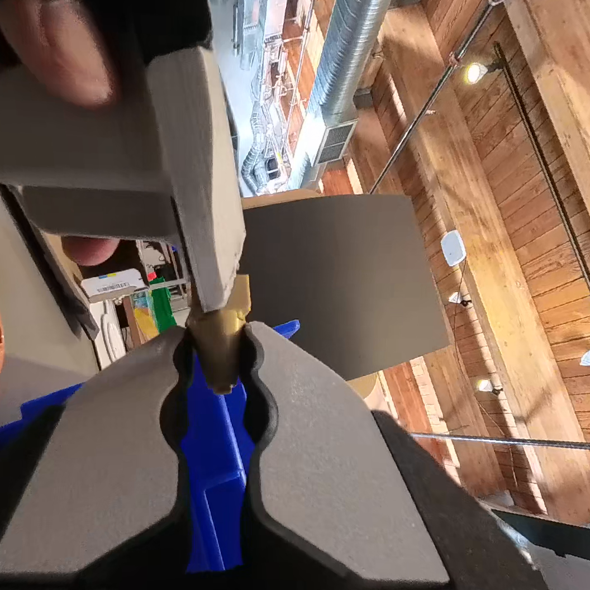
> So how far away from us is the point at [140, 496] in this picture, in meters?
0.067m
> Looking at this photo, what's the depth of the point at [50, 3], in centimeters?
8.9cm
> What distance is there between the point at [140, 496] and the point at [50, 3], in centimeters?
9.4cm
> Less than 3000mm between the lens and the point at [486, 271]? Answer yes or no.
no
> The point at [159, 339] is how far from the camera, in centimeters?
11.3cm
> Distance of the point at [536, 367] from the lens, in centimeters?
369.8cm
